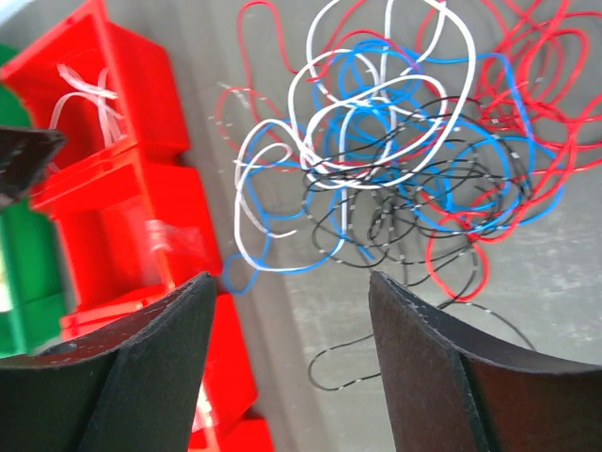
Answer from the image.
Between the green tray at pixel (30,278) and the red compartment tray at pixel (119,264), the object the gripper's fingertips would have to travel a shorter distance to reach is the red compartment tray.
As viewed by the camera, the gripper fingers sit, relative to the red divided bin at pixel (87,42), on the right.
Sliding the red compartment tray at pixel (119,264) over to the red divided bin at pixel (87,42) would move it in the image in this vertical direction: up.
